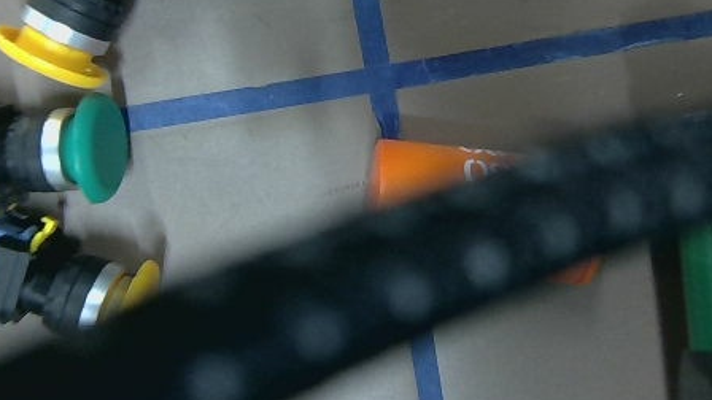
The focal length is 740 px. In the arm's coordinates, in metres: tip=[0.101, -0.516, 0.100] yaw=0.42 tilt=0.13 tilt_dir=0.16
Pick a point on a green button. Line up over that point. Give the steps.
Green button: at (96, 140)
Spot straight below the gripper: (382, 205)
Gap right in the picture ≈ -0.100 m
Gap up in the picture ≈ 0.035 m
Picture right, in the arm's axes = (cos(yaw), sin(yaw)) = (cos(0.42), sin(0.42)) = (0.913, 0.408)
Picture up, in the arm's axes = (-sin(yaw), cos(yaw)) = (-0.408, 0.913)
Move = gap right × picture right + gap up × picture up = -0.100 × (0.913, 0.408) + 0.035 × (-0.408, 0.913) = (-0.106, -0.009) m
Goal = tip + move = (0.101, -0.516) + (-0.106, -0.009) = (-0.005, -0.525) m
Length of the move = √((-0.106)² + (-0.009)²) = 0.106 m
Lined up before moving (within 0.02 m)? 0.106 ≥ 0.02, so no
